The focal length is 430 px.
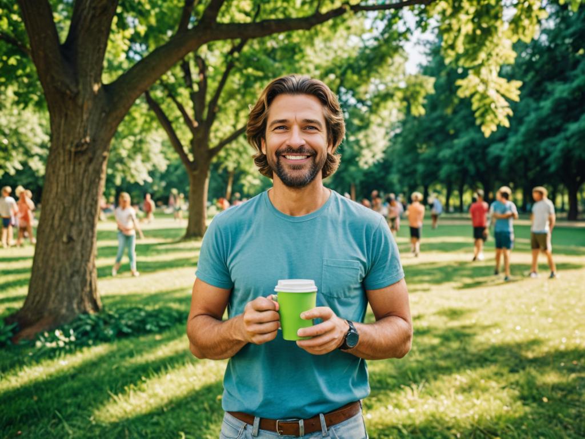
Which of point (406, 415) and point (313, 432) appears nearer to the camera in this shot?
point (313, 432)

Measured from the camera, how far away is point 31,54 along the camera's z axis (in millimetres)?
5941

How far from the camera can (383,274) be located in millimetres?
1986

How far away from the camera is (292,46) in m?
15.6

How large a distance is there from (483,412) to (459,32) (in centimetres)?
633

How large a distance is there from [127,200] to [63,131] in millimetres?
4984

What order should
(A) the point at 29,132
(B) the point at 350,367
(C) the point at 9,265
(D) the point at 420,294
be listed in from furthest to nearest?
(A) the point at 29,132 > (C) the point at 9,265 > (D) the point at 420,294 > (B) the point at 350,367

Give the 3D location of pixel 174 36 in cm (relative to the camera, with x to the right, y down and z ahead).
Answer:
(-187, -291, 688)

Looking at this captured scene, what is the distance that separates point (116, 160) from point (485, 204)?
33.2m

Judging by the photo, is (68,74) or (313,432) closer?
(313,432)

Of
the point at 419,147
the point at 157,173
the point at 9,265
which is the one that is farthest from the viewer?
the point at 157,173

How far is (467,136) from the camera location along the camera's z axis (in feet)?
122

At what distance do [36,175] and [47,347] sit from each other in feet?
157

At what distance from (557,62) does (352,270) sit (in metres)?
34.5

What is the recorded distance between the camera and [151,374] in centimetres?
504

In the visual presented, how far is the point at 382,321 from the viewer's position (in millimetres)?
1952

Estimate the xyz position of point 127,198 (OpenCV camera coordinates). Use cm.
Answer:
(-417, -53, 1095)

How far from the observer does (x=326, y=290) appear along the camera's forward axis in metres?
1.91

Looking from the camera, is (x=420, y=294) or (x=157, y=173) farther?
(x=157, y=173)

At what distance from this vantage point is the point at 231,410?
1965mm

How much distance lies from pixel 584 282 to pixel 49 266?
11.2 m

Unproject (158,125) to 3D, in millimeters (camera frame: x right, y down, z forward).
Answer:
(-6303, -4421, 20375)

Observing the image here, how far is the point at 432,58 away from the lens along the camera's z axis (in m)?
41.5
